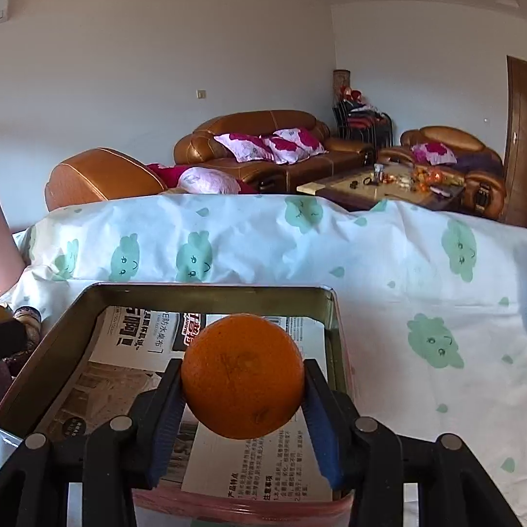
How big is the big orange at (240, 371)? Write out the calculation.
True size ≈ 4.5 cm
Edge pixels: (215, 321), (270, 431)
Size in the image = √((270 - 215)² + (431 - 321)²) = 123 px
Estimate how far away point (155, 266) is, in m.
0.325
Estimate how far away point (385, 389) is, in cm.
17.9
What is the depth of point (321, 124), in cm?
332.8
